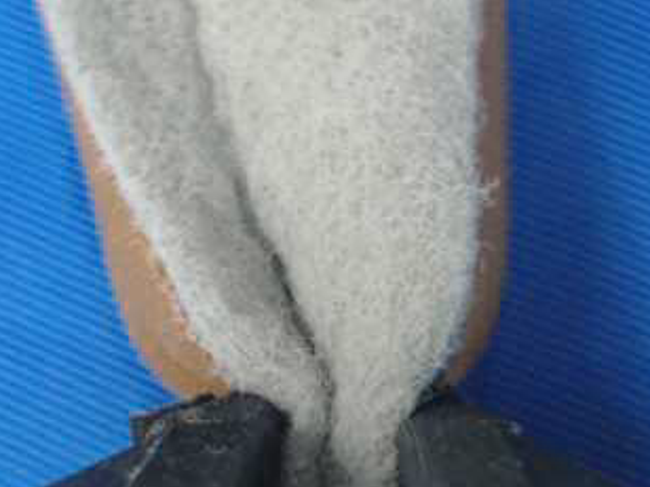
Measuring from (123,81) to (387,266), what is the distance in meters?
0.037

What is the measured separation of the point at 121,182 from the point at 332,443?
0.038 m

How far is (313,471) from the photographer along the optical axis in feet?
0.482

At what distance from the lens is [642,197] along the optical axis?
0.178 m

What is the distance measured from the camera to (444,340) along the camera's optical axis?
5.74 inches

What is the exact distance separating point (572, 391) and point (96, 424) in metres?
0.060

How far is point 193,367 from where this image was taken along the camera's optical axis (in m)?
0.153

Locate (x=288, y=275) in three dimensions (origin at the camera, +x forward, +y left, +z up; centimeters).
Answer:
(15.5, 0.4, -0.4)

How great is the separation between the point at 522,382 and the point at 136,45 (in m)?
0.062

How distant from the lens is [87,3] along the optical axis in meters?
0.159

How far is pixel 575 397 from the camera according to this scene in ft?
0.559

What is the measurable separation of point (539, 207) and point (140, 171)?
5.4cm

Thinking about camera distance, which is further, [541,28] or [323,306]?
[541,28]

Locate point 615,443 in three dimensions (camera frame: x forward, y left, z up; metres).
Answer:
(0.168, -0.036, -0.025)

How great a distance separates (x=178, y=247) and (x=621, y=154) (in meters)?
0.063

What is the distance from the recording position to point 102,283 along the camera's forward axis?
0.178m

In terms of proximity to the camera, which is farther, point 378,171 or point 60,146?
point 60,146

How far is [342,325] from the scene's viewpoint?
0.489 ft

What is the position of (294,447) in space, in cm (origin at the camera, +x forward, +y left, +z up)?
(14.6, 0.3, -2.2)

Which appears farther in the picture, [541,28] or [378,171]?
[541,28]

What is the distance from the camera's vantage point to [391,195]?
150mm
